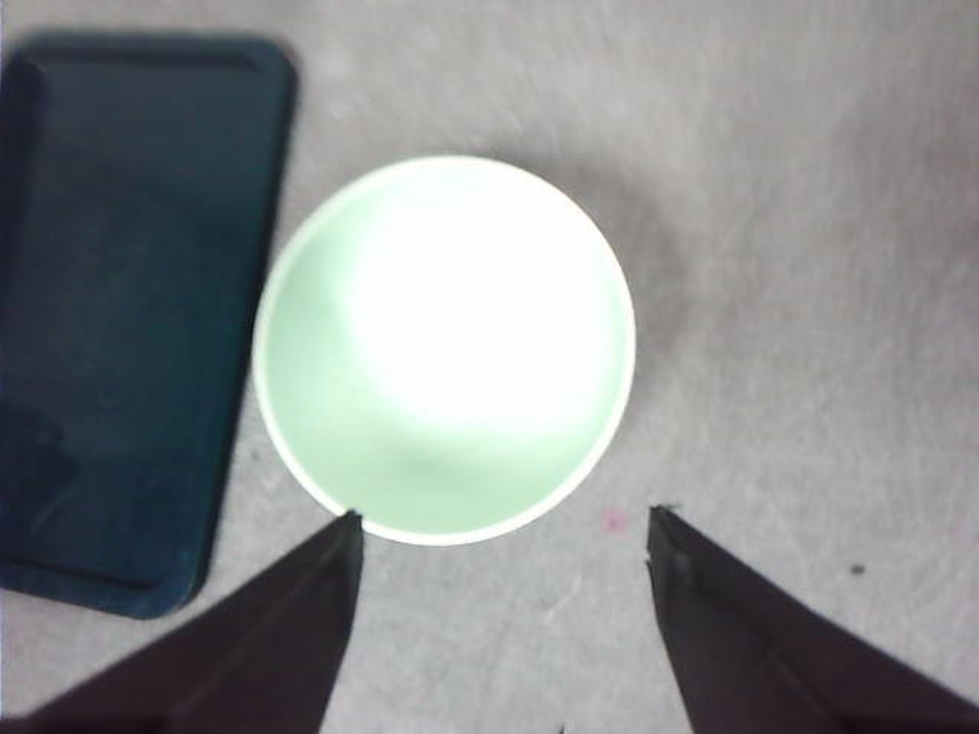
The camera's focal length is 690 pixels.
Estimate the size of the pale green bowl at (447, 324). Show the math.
True span ~ 13.4 cm
Edge pixels: (444, 158), (444, 543)
Span in pixels = 543 - 158 = 385 px
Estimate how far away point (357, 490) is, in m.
0.25
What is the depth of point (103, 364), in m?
0.32
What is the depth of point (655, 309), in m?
0.28
